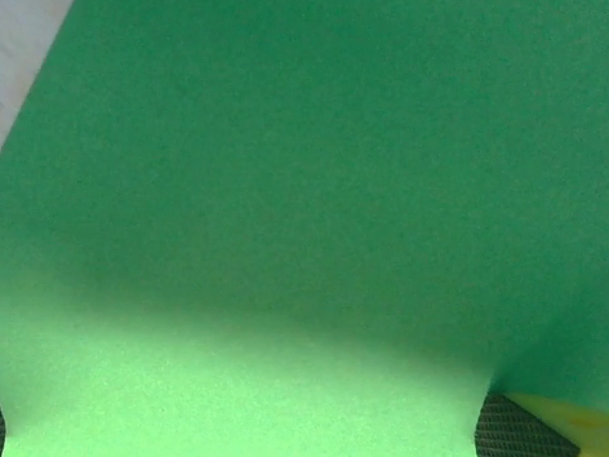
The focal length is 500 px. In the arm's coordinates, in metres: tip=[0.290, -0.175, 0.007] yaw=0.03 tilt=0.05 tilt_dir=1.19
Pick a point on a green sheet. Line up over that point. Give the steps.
Green sheet: pixel (316, 169)
Going straight down, the gripper lands at: (239, 415)
Error right in the image ≈ 0.011 m
Error up in the image ≈ 0.048 m
Image right, in the arm's axes = (cos(yaw), sin(yaw)) = (cos(0.03), sin(0.03)) = (1.000, 0.030)
Image up, in the arm's axes = (-sin(yaw), cos(yaw)) = (-0.030, 1.000)
Move = error right · image right + error up · image up = 0.011 · (1.000, 0.030) + 0.048 · (-0.030, 1.000) = (0.010, 0.048) m
Target = tip + move = (0.290, -0.175) + (0.010, 0.048) = (0.300, -0.127) m
Length of the move = √(0.010² + 0.048²) = 0.049 m
Lined up already (within 0.02 m)? 0.049 ≥ 0.02, so no
